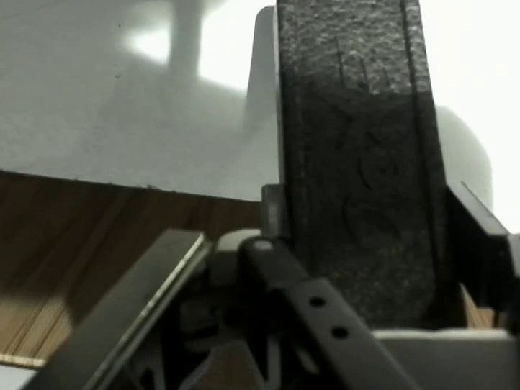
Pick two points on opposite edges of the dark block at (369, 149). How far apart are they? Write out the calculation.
Actual span: about 4.8 cm
Edge pixels: (280, 154), (439, 146)
Apparent span = sqrt((439 - 280)^2 + (154 - 146)^2) = 159 px
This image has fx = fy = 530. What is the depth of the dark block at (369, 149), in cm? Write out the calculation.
Depth = focal length * actual span / apparent span = 530 * 4.8 / 159 = 16.0 cm
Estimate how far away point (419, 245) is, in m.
0.15
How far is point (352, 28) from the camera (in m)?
0.17
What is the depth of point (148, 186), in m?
0.26
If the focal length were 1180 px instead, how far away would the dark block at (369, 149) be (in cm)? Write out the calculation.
Depth = focal length * actual span / apparent span = 1180 * 4.8 / 159 = 35.6 cm
